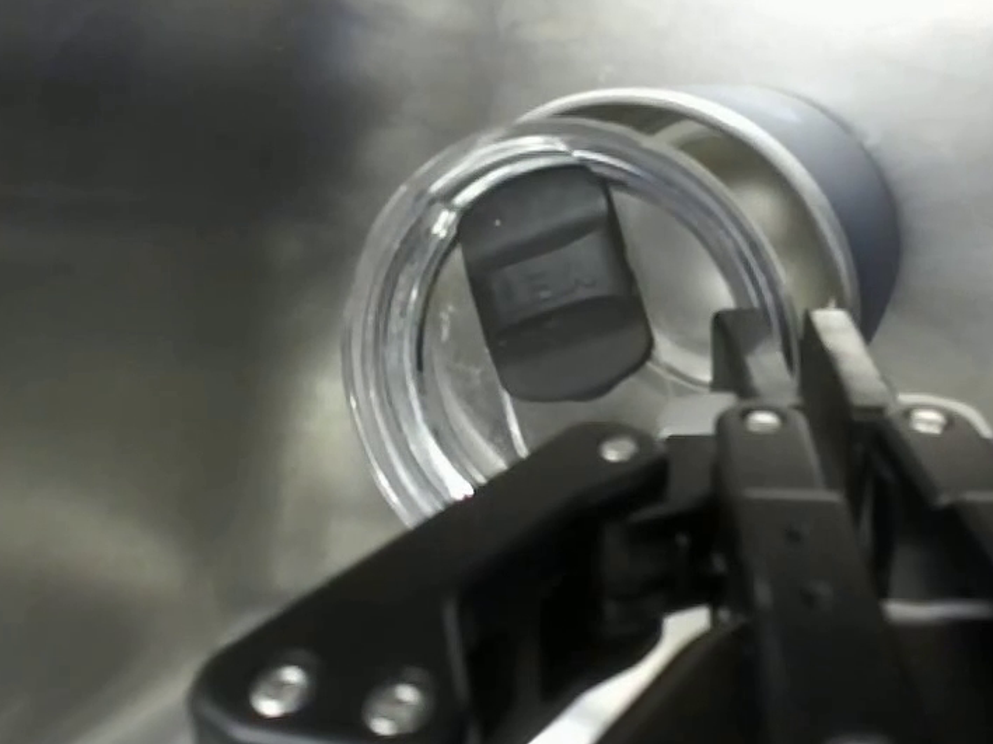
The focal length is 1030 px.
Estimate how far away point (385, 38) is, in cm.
33.1
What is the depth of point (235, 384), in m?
0.346
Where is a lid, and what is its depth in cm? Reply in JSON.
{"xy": [436, 372], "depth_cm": 21.6}
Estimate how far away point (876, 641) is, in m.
0.081
